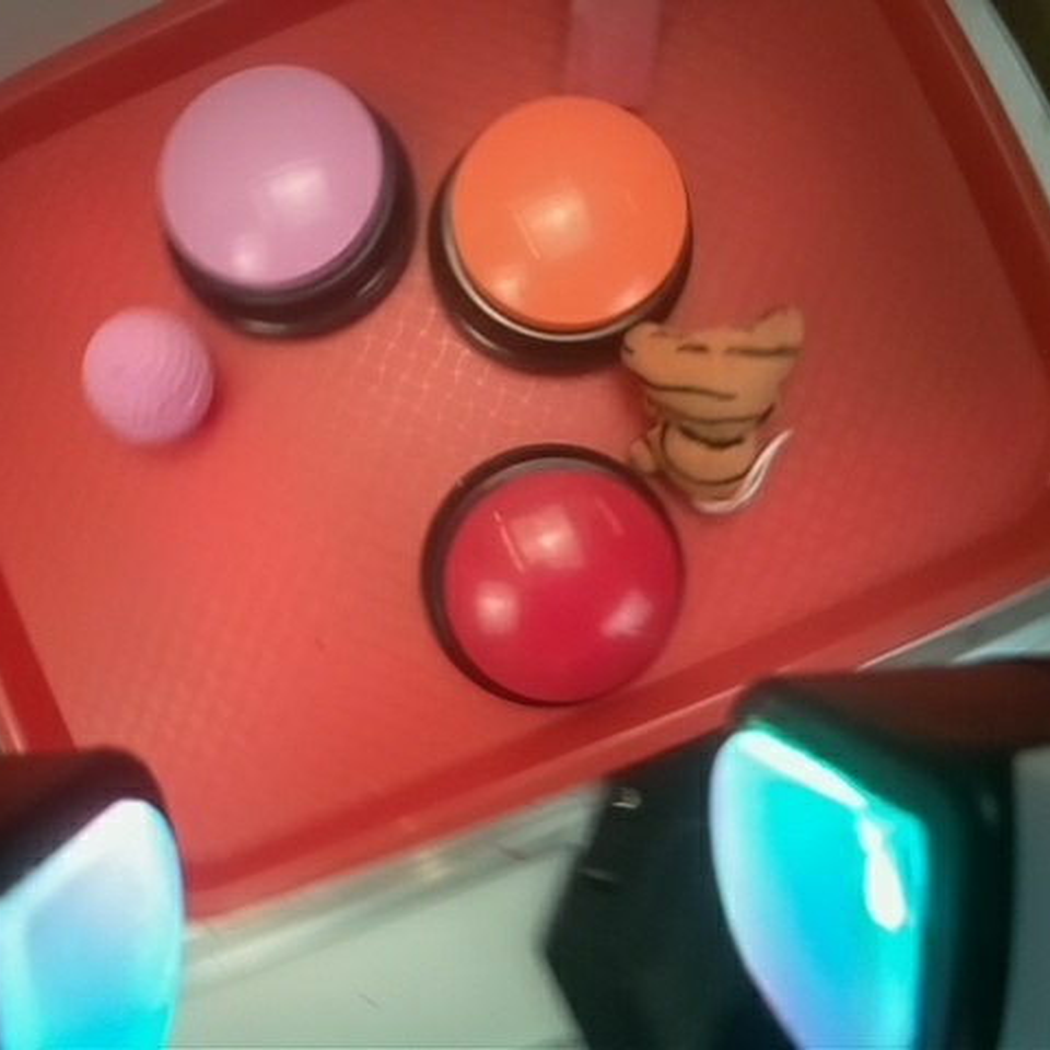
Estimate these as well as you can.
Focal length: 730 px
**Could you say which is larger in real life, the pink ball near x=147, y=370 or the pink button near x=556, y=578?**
pink button

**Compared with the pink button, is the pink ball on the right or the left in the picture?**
left

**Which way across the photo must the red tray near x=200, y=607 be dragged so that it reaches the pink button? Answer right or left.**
right

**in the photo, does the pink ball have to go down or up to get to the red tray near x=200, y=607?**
down

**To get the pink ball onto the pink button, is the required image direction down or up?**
down

